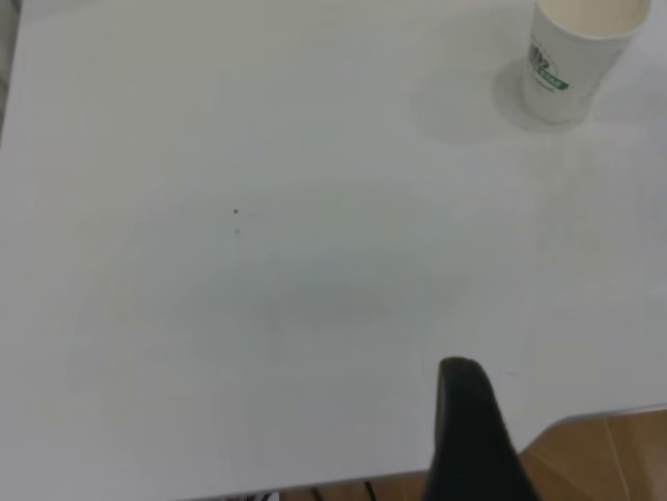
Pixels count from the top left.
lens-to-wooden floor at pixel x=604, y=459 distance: 124.3 cm
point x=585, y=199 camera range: 54.3 cm
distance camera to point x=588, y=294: 50.6 cm
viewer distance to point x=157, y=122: 59.9 cm
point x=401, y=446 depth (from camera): 46.3 cm
